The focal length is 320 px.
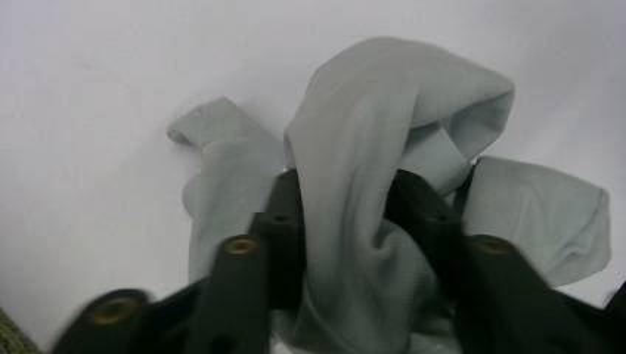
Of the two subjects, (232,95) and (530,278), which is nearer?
(530,278)

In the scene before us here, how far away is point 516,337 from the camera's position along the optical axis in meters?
0.047

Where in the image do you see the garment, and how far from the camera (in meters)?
(383, 111), 0.090 meters

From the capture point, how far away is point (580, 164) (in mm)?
240

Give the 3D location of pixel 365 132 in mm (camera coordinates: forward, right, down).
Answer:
(89, 14, -12)

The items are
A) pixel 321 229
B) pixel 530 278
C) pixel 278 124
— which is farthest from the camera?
pixel 278 124

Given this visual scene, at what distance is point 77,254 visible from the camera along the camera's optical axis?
0.226m

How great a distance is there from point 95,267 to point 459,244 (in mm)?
246

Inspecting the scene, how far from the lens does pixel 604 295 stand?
0.754 ft

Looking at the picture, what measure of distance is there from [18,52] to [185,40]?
125mm

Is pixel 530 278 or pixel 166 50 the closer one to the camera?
pixel 530 278

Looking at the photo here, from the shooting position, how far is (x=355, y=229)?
8.5 centimetres

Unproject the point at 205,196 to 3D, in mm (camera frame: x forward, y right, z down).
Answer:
(180, -60, 11)

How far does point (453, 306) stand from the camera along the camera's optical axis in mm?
74

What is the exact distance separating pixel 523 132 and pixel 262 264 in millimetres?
251

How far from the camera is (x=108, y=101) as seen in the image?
238mm

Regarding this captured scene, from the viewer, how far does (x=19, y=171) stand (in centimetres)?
23.1

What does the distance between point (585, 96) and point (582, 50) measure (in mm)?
37
